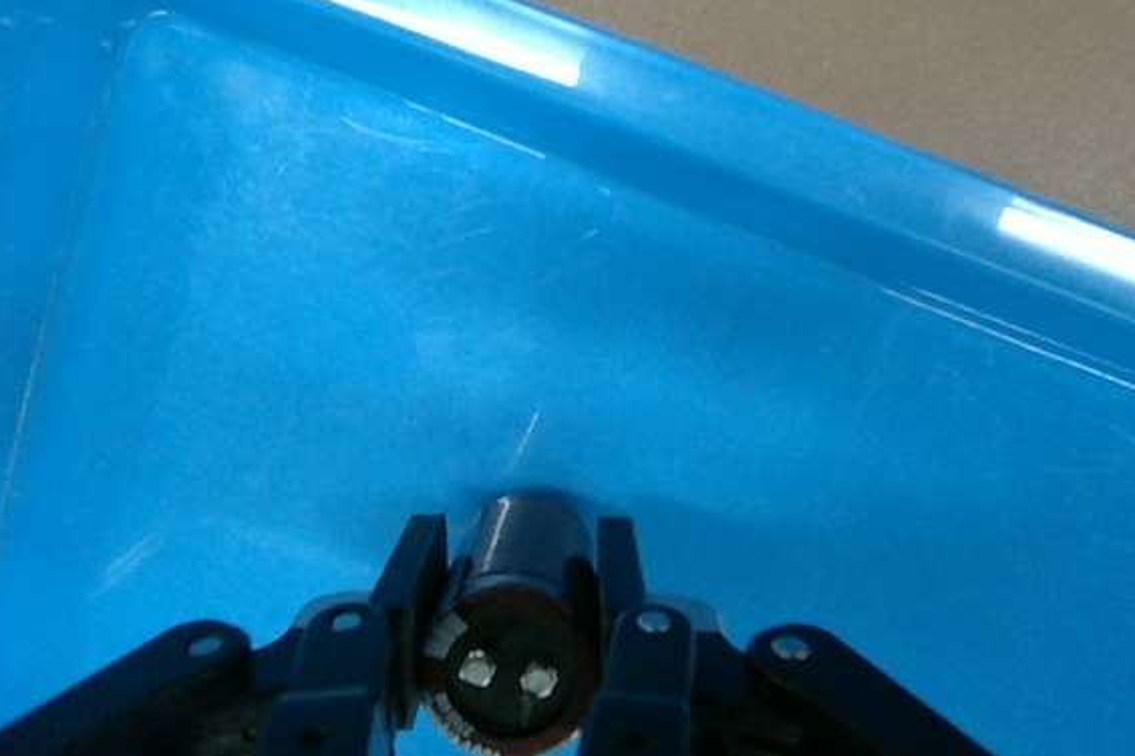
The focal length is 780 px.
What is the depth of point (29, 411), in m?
0.18
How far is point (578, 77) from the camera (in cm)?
13.0
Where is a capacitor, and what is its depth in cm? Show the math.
Location: (510, 654)
Endpoints: (433, 627), (596, 627)
Size in pixels = 596 - 433 = 163 px
Real size ~ 2.7 cm
Depth = focal length * real size / size in pixels = 780 * 2.7 / 163 = 12.9 cm
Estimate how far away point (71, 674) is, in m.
0.20
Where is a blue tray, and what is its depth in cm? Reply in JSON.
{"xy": [316, 242], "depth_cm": 17.1}
